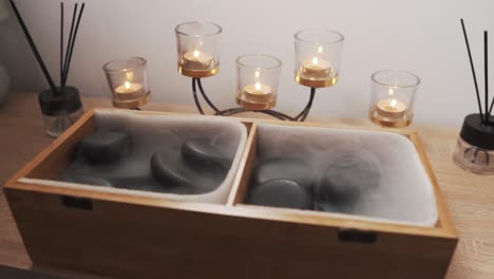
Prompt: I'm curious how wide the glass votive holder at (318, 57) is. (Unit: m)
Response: 0.051 m

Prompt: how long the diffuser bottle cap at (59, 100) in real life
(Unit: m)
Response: 0.049 m

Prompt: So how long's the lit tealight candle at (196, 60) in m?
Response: 0.036 m

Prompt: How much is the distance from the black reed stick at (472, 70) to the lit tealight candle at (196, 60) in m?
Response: 0.312 m

